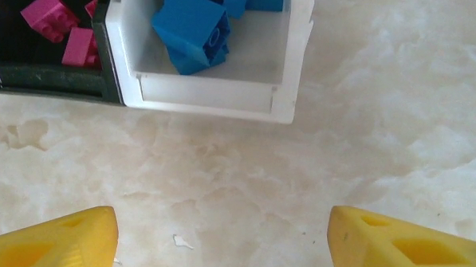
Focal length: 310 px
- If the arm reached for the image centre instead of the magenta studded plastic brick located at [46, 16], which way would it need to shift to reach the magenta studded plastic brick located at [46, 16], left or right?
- left
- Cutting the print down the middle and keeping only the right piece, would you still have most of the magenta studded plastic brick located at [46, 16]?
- no
